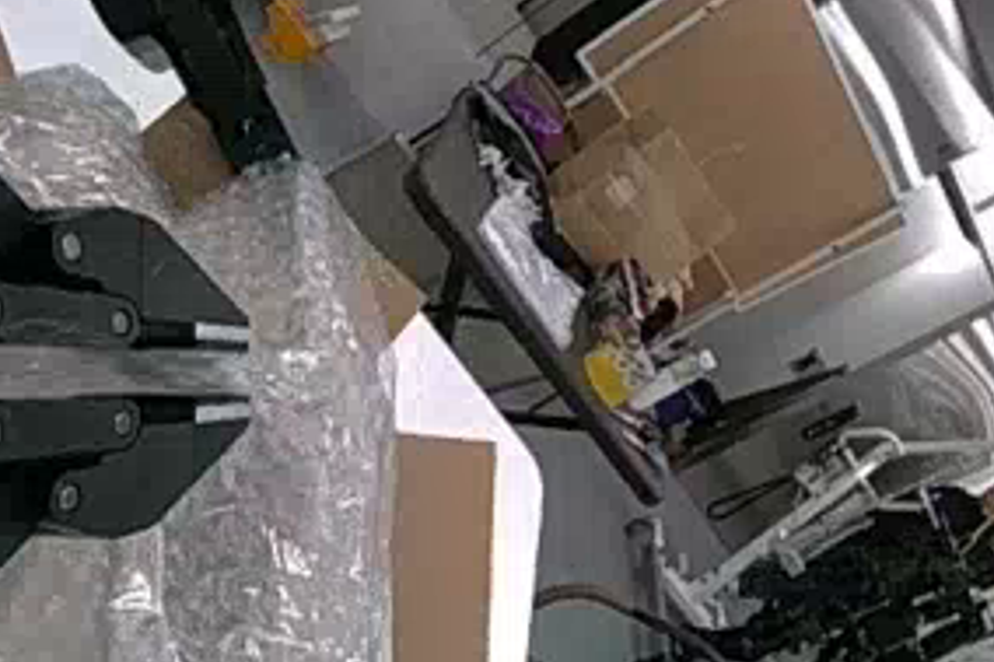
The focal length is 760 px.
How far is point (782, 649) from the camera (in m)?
2.814
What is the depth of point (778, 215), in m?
3.606
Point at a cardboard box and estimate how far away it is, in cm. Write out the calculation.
Pixel: (638, 208)
Opposite edges: (588, 145), (683, 267)
Size in pixels = √((683 - 588)² + (267 - 145)²) = 155 px
Physical size ≈ 36.3 cm
Distance from the camera = focal length · physical size / size in pixels = 760 · 36.3 / 155 = 178.0 cm
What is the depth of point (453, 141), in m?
1.374
